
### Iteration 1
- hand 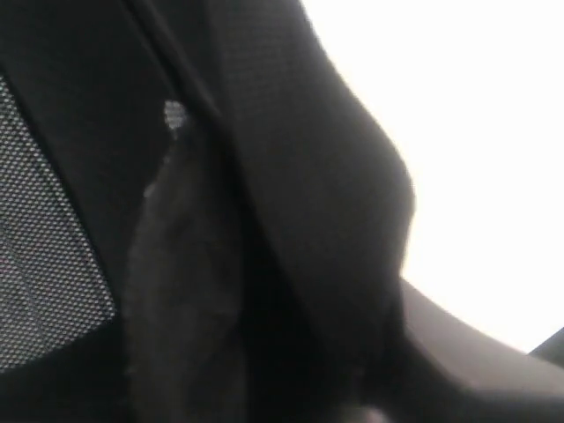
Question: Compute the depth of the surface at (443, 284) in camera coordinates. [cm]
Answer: Roughly 25.1 cm.

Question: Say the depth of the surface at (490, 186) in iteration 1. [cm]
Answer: Roughly 25.4 cm.


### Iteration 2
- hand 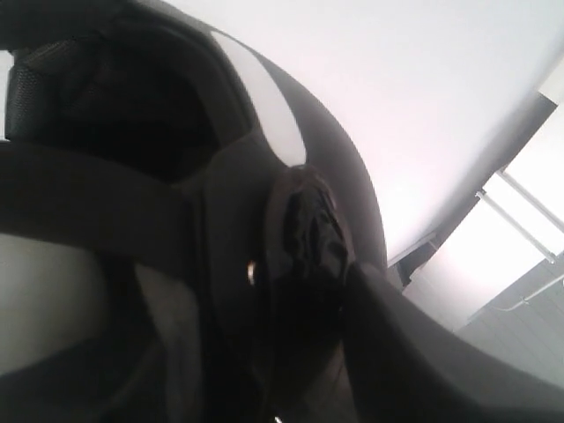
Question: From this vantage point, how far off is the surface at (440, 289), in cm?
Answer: Roughly 338.1 cm.

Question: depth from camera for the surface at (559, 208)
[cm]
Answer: Roughly 242.2 cm.


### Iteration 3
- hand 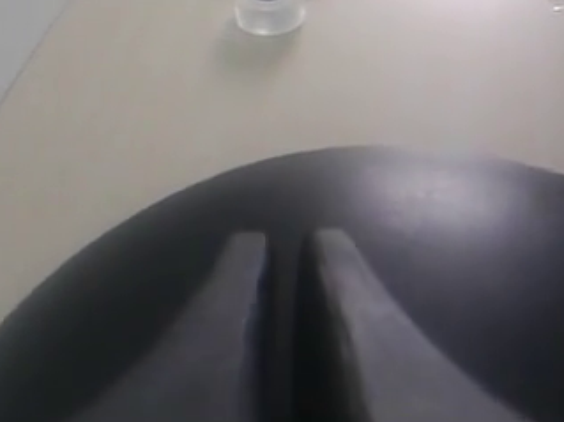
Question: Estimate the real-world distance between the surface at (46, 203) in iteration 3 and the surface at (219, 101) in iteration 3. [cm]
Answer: Roughly 17.3 cm.

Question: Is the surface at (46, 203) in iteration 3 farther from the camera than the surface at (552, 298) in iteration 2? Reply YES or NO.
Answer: NO.

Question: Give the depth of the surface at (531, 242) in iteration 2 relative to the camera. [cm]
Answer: Roughly 259.2 cm.

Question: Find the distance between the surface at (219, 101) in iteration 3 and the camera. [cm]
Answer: Roughly 77.4 cm.

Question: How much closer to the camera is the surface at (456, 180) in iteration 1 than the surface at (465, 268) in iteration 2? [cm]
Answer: 284.1 cm.

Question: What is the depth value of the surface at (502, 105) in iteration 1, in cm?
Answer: Roughly 25.1 cm.

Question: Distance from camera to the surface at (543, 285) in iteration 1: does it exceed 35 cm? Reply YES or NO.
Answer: NO.

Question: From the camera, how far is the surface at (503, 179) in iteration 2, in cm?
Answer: Roughly 259.4 cm.

